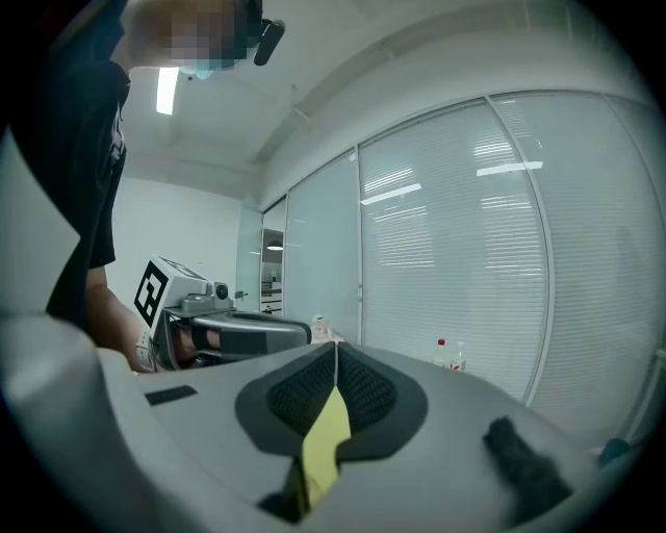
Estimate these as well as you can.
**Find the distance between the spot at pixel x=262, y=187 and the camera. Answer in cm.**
About 268.7 centimeters

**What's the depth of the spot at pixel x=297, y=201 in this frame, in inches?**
About 70.6 inches

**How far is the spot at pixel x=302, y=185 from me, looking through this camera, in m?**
About 1.751 meters

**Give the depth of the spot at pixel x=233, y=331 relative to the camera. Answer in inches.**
About 4.4 inches

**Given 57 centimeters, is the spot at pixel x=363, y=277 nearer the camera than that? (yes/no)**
No

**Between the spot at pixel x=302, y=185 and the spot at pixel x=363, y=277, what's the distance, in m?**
About 1.355 meters

